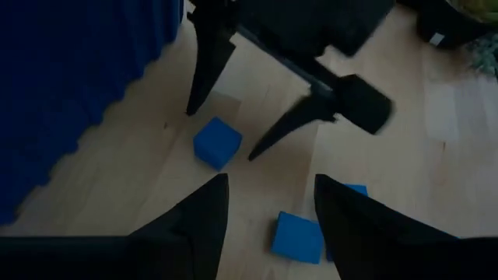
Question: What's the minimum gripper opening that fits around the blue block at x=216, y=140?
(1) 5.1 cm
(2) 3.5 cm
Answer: 2

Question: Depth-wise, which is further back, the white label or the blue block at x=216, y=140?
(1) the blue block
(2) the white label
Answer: 2

